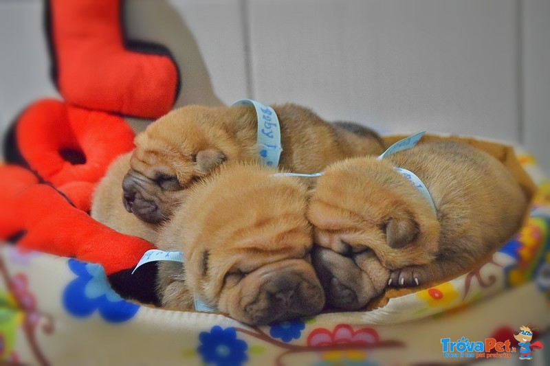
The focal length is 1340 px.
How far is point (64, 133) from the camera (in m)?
0.808
